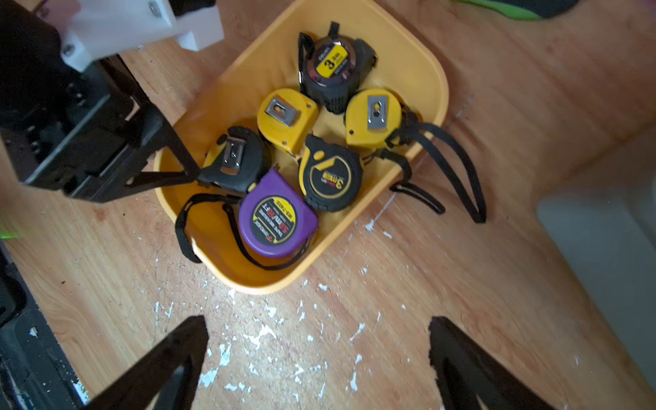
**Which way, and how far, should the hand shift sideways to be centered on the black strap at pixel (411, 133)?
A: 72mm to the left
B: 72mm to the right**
B: 72mm to the right

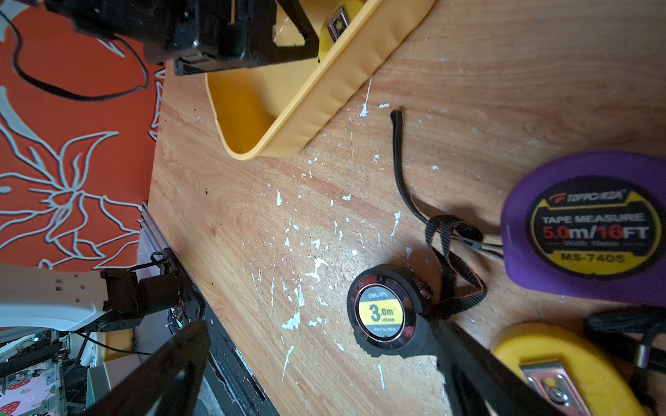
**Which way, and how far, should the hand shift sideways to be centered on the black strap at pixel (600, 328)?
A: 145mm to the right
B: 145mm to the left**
A: 145mm to the right

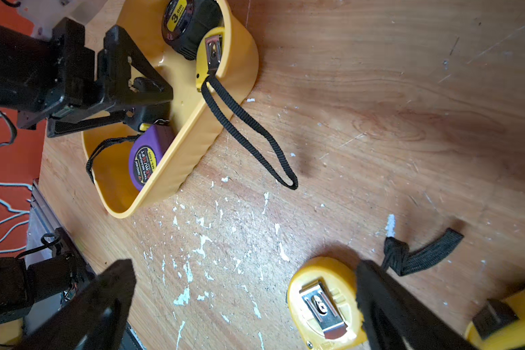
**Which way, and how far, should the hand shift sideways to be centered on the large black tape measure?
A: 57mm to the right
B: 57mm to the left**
B: 57mm to the left

